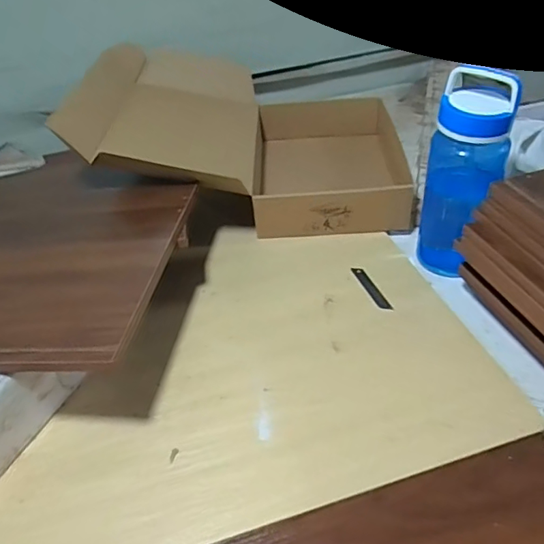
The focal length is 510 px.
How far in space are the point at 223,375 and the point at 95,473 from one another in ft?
0.604

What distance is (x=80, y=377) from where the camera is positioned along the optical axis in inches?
25.74

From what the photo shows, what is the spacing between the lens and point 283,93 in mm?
1266

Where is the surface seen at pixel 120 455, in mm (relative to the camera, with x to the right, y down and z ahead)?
(-172, 207, 581)

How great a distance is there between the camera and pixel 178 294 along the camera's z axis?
77.7 cm

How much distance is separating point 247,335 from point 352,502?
0.315m

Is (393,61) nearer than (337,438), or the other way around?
(337,438)

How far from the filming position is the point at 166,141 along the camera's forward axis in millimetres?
886

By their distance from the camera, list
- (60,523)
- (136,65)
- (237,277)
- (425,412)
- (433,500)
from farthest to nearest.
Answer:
(136,65), (237,277), (425,412), (60,523), (433,500)

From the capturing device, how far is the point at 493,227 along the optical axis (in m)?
0.616

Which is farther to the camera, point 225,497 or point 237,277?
point 237,277

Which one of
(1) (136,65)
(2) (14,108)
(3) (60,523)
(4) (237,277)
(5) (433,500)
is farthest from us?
(2) (14,108)

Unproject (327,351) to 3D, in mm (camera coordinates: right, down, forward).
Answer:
(73, 104, 674)

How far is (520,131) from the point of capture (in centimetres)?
85.7

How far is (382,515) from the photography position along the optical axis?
414 mm

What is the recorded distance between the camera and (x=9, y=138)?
1.180 m

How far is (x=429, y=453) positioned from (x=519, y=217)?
0.282 m

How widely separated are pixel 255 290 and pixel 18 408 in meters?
0.351

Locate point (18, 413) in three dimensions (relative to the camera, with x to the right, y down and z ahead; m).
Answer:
(-0.285, 0.159, 0.577)

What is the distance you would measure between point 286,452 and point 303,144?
69.3 cm

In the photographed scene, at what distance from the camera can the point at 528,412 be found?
0.565 m

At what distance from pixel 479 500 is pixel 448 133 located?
1.488 feet
